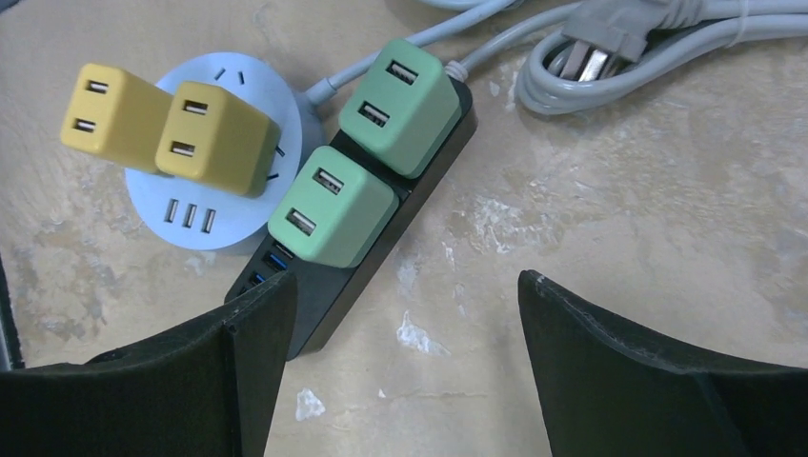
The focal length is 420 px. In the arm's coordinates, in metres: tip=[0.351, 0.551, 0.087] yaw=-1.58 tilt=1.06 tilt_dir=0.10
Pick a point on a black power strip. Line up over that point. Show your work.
Black power strip: at (329, 286)
Spot straight below the gripper: (433, 284)
Error right in the image ≈ -0.044 m
Error up in the image ≈ -0.002 m
Image right, in the arm's axes = (cos(yaw), sin(yaw)) = (cos(-1.58), sin(-1.58)) = (-0.009, -1.000)
Image up, in the arm's axes = (-sin(yaw), cos(yaw)) = (1.000, -0.009)
Move = error right · image right + error up · image up = -0.044 · (-0.009, -1.000) + (-0.002) · (1.000, -0.009) = (-0.002, 0.044) m
Goal = tip + move = (0.351, 0.551) + (-0.002, 0.044) = (0.349, 0.595) m
Length of the move = √((-0.002)² + 0.044²) = 0.044 m
Lined up before moving (within 0.02 m)? 0.044 ≥ 0.02, so no
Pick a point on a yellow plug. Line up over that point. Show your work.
Yellow plug: at (116, 114)
Spot straight below the gripper: (433, 284)
Error right in the image ≈ -0.130 m
Error up in the image ≈ 0.072 m
Image right, in the arm's axes = (cos(yaw), sin(yaw)) = (cos(-1.58), sin(-1.58)) = (-0.009, -1.000)
Image up, in the arm's axes = (-sin(yaw), cos(yaw)) = (1.000, -0.009)
Move = error right · image right + error up · image up = -0.130 · (-0.009, -1.000) + 0.072 · (1.000, -0.009) = (0.073, 0.129) m
Goal = tip + move = (0.351, 0.551) + (0.073, 0.129) = (0.424, 0.680) m
Length of the move = √(0.073² + 0.129²) = 0.148 m
Lined up before moving (within 0.02 m)? 0.148 ≥ 0.02, so no
